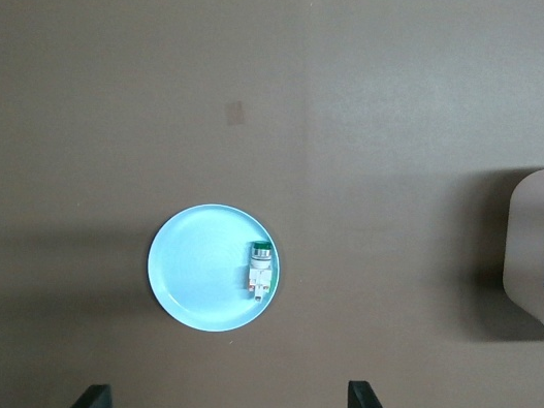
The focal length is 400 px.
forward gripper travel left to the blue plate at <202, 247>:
16.2 inches
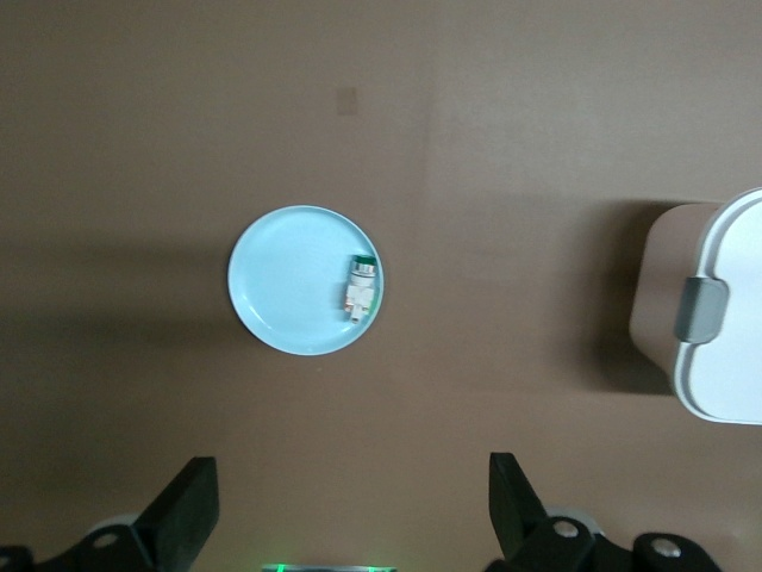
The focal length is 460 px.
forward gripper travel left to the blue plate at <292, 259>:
16.0 inches
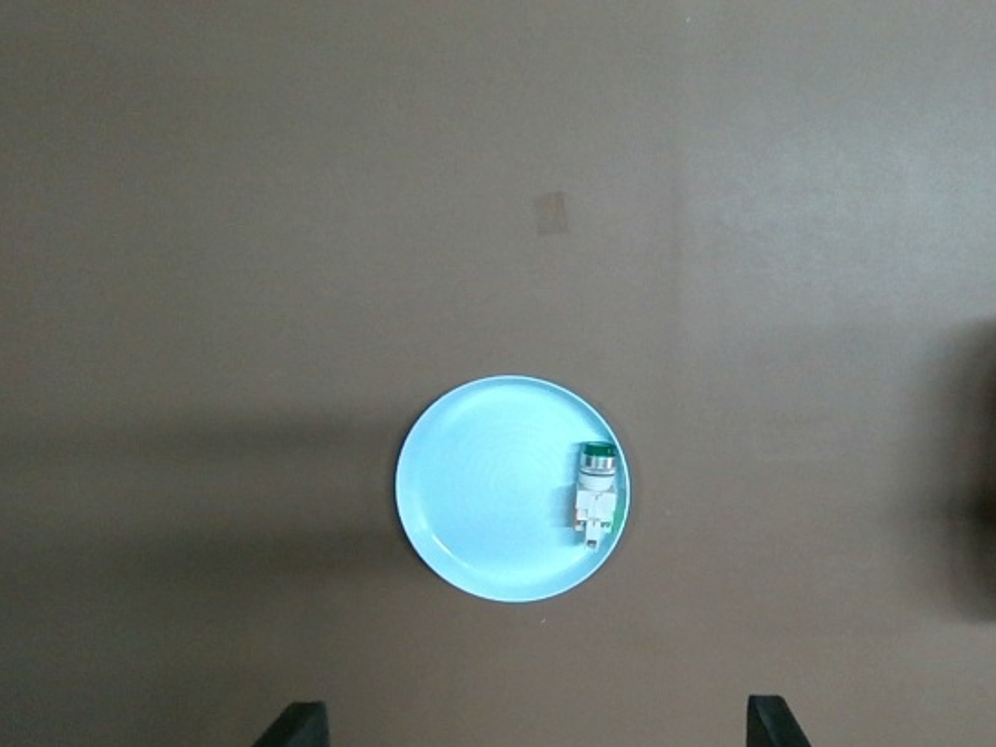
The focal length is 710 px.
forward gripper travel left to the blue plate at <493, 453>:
16.1 inches
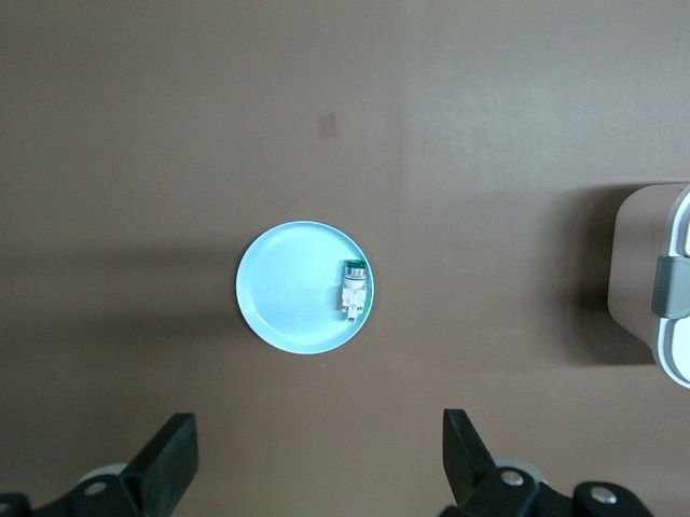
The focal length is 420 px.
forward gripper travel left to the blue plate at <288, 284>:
16.2 inches
